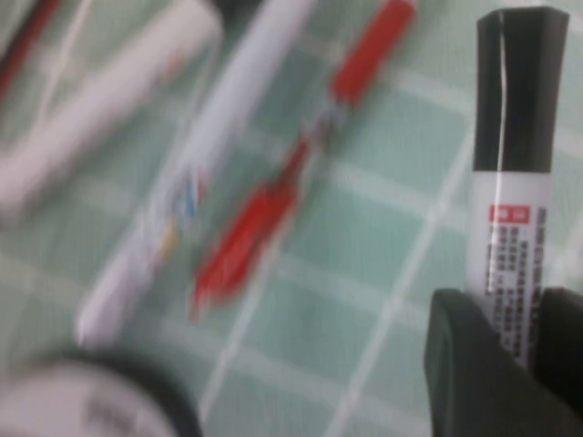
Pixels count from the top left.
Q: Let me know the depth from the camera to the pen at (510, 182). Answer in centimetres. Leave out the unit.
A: 10.7
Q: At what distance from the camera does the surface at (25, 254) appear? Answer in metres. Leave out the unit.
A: 0.212
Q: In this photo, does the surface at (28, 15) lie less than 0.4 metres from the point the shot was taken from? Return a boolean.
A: true
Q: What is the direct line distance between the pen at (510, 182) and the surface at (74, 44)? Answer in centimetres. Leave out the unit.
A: 16.7
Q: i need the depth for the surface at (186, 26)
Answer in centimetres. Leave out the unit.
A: 19.5
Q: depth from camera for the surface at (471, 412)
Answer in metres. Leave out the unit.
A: 0.076
